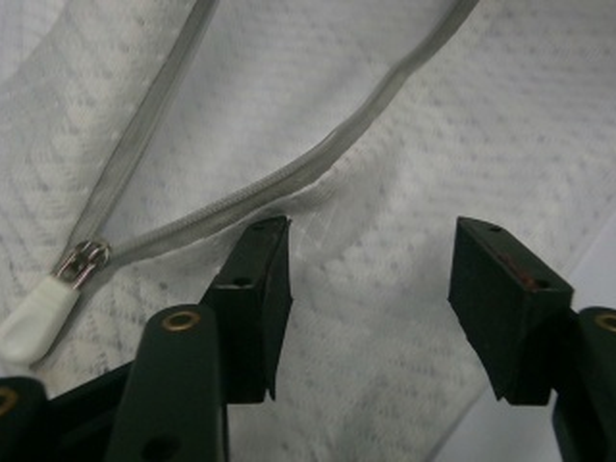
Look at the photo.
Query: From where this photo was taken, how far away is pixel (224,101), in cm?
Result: Somewhere near 14.7 cm.
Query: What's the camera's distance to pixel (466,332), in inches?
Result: It's 3.4 in away.
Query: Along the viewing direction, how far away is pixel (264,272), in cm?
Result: It's roughly 7.2 cm from the lens.
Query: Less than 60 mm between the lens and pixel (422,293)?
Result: no
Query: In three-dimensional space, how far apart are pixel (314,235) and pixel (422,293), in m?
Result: Roughly 0.034 m in a straight line.
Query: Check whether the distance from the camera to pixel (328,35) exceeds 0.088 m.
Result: yes
